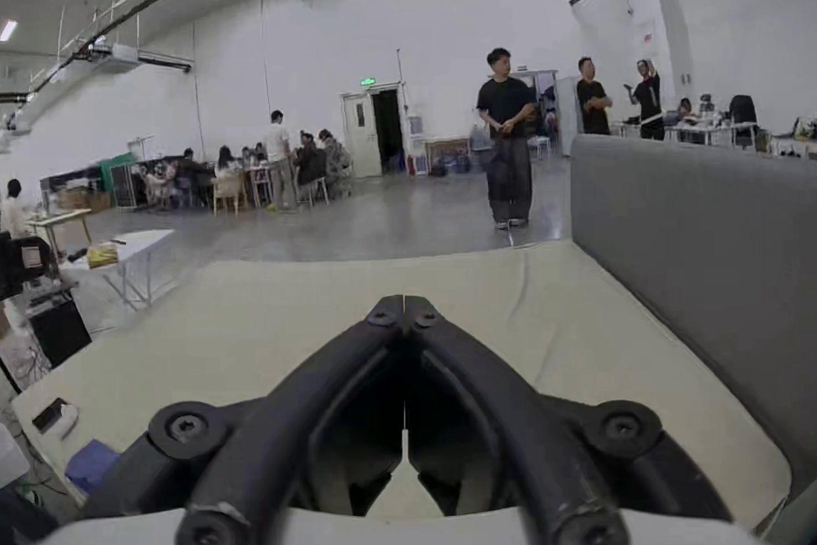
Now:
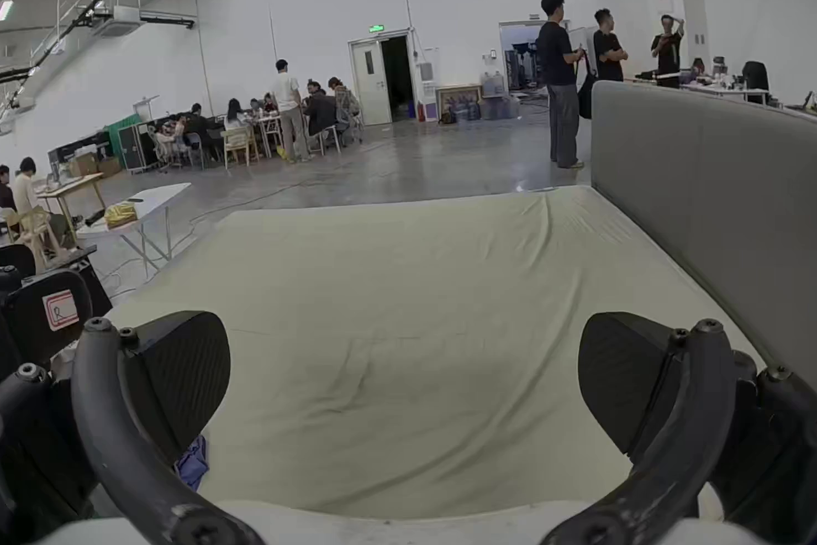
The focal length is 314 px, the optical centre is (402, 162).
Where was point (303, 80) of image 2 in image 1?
[294, 132]
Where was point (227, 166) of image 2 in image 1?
[216, 212]
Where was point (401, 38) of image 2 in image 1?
[392, 91]
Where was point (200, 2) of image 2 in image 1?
[198, 47]
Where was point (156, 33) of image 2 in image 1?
[153, 75]
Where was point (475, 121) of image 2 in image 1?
[465, 174]
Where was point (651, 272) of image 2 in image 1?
[629, 326]
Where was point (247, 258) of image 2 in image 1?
[224, 309]
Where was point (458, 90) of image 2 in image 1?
[448, 143]
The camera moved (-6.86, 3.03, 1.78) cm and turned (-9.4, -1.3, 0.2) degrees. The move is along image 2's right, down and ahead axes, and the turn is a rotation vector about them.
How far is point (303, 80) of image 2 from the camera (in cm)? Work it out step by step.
Match in image 1: (294, 132)
Lens distortion: small
Without the rotation = (294, 132) rotated by (9.4, 1.3, -0.2) degrees = (299, 80)
Parallax in x = 299 - 303 = -4 px, too small to triangulate
Depth by eye ≈ 725.5 cm
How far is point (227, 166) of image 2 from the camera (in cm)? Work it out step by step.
Match in image 1: (216, 212)
Lens distortion: too large to triangulate
Depth by eye ≈ 530.1 cm
